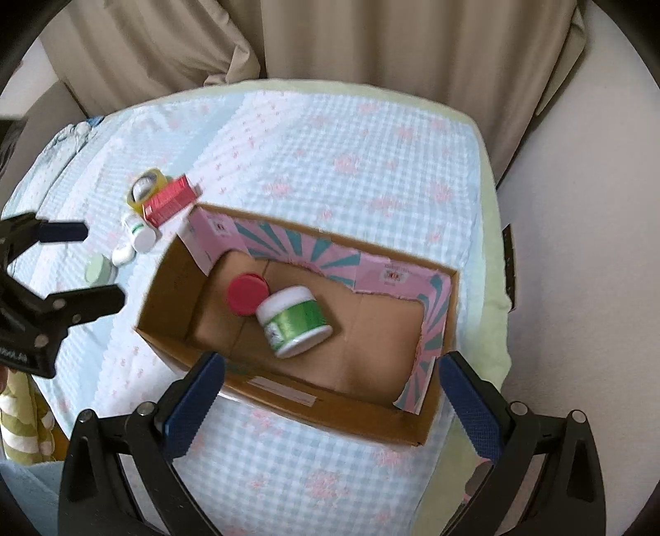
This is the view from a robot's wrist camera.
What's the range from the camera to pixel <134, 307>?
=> 33.5cm
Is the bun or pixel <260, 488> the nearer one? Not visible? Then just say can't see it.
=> can't see it
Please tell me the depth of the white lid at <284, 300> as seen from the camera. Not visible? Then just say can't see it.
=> 25.8cm
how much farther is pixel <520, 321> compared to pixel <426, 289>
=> 17.9cm
